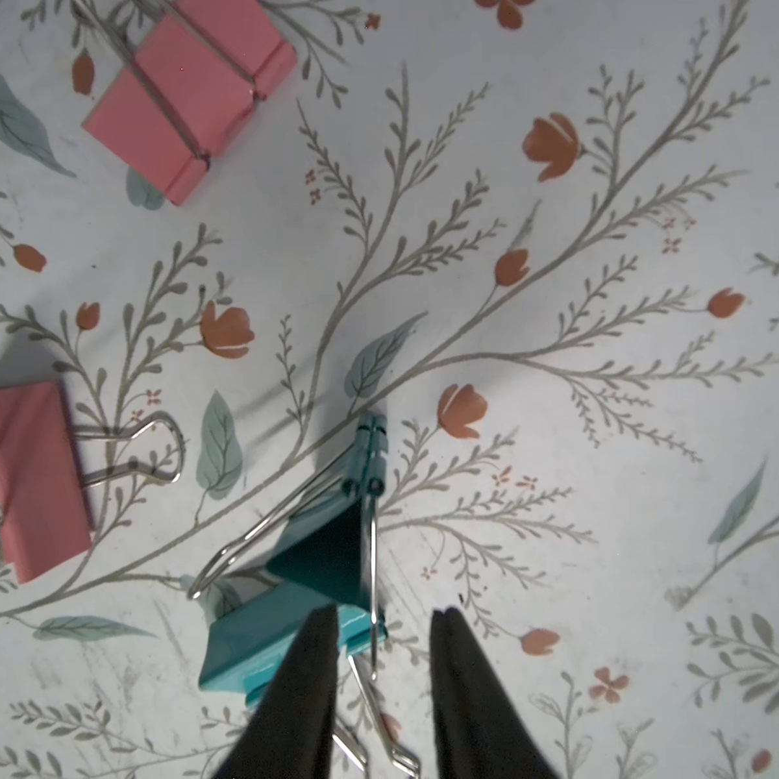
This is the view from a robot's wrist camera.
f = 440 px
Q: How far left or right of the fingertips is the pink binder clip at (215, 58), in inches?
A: left 1.8
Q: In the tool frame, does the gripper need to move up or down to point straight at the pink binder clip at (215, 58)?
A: up
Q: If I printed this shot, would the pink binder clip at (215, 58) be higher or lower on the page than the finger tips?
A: higher
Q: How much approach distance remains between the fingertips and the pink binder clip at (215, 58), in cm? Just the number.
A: 6.9
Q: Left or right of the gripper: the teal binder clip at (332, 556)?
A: left
